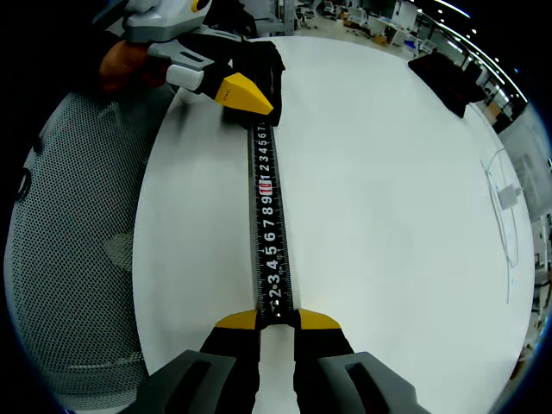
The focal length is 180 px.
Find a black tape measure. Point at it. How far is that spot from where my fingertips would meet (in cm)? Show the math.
Where the fingertips would meet: pixel (283, 303), depth ≈ 12.5 cm
Black tape measure: pixel (274, 299), depth ≈ 10.8 cm
Forward = object depth - fingertip depth = 10.8 - 12.5 = -1.7 cm
Right of the fingertips ≈ -0.6 cm
Down from the fingertips ≈ -1.1 cm
Straight-line distance = √(forward² + right² + down²) = √((-1.7)² + (-0.6)² + (-1.1)²) = 2.1 cm
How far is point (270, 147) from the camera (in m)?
0.149
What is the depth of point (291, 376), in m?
0.109
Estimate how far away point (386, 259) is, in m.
0.137
